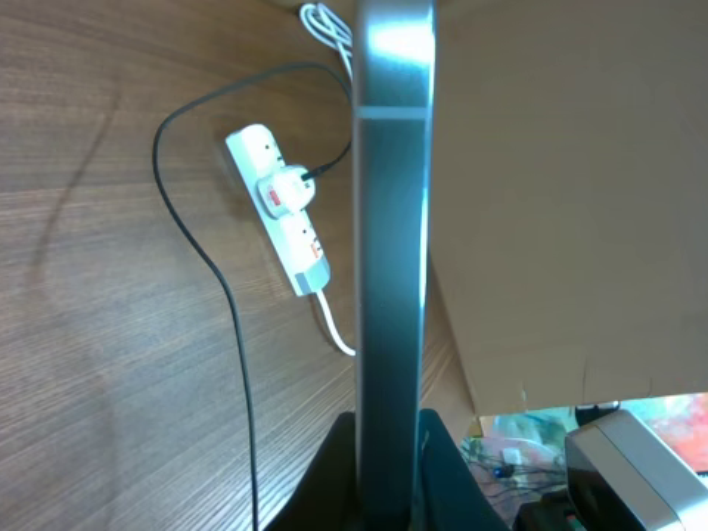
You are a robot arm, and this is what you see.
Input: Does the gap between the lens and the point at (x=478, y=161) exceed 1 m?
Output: Nope.
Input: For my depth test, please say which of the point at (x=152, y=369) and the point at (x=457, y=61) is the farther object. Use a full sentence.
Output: In terms of distance to the camera, between the point at (x=152, y=369) and the point at (x=457, y=61) the larger belongs to the point at (x=457, y=61).
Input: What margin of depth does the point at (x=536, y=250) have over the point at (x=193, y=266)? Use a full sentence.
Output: The front-to-back separation from the point at (x=193, y=266) back to the point at (x=536, y=250) is 0.369 m.
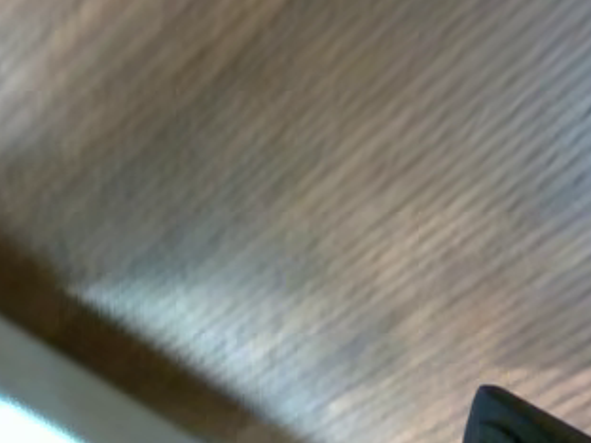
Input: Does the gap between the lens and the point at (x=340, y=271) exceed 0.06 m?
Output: Yep.
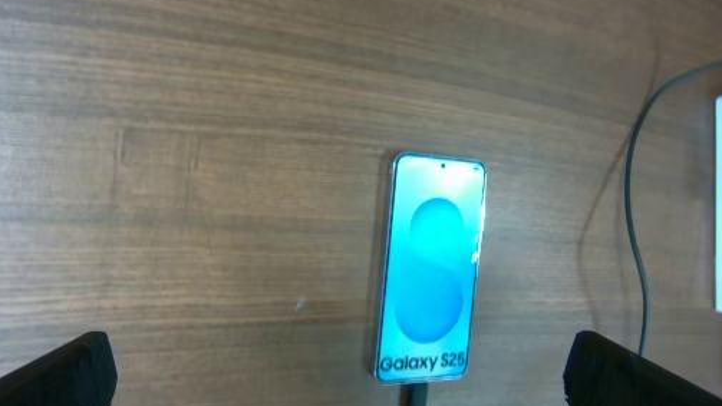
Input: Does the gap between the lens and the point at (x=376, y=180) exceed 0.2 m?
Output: Yep.
